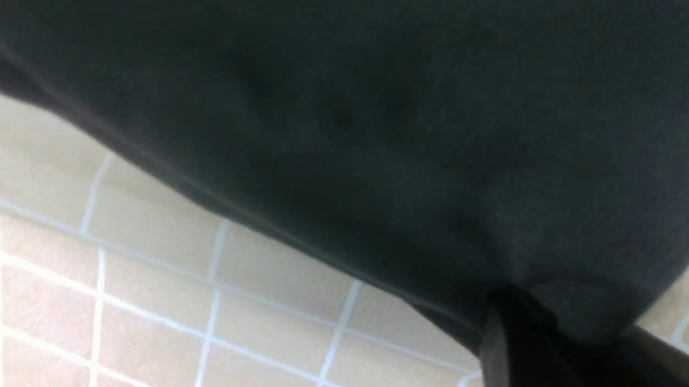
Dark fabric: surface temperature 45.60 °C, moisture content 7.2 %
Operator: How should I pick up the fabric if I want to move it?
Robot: Pinch it gently by an edge and lift it slowly so that it doesn't snag or bunch up.
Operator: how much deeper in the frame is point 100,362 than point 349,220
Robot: 0.059 meters.
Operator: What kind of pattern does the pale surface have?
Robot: A grid of light lines
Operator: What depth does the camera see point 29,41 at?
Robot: 0.155 meters.
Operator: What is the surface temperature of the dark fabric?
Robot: The surface temperature of the dark fabric is 45.60 °C.
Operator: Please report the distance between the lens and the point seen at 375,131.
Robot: 0.144 meters.
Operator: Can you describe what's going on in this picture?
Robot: A dark, blackish-green piece of fabric fills most of the view, lying over a pale beige surface marked with a grid of light lines. The picture is rather blurry, and some darker shapes show at the bottom edge towards the right.
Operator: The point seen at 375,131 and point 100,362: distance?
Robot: 0.157 meters.
